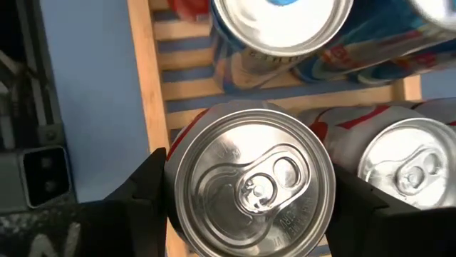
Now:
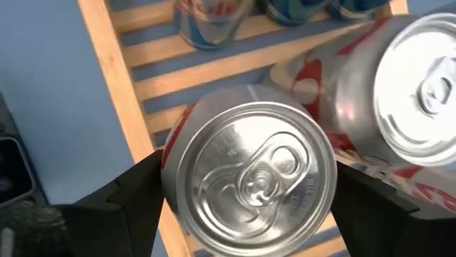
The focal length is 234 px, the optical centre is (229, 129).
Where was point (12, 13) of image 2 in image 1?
[82, 46]
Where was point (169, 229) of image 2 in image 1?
[175, 247]
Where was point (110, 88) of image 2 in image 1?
[146, 116]
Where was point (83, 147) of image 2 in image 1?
[115, 161]
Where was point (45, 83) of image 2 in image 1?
[95, 104]
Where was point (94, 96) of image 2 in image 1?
[132, 120]
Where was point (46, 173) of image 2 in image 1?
[80, 179]
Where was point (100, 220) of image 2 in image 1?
on the gripper
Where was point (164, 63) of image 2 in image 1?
[194, 100]
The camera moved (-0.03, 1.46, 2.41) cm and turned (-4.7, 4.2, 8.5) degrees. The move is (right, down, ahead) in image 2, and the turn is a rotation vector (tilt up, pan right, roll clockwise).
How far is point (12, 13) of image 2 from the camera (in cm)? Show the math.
Same point in image 1: (82, 46)
Lens distortion: small
Corrected for the turn = (82, 46) rotated by (4.7, -4.2, -8.5) degrees = (39, 45)
Parallax in y = 45 - 13 = 32 px
Pixels from centre = 45 - 129 = -84 px
Depth = (focal length * move down - pixels from centre * move ahead) / parallax = (234 * 1.46 - (-84) * 2.41) / 32 = (341.64 - (-202.44)) / 32 = 544.08 / 32 = 17.0 cm
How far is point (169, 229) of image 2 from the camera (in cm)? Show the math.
Same point in image 1: (175, 247)
Lens distortion: small
Corrected for the turn = (175, 247) rotated by (4.7, -4.2, -8.5) degrees = (176, 233)
Parallax in x = 176 - 169 = 7 px, too small to triangulate
Estimated depth ~ 18.4 cm
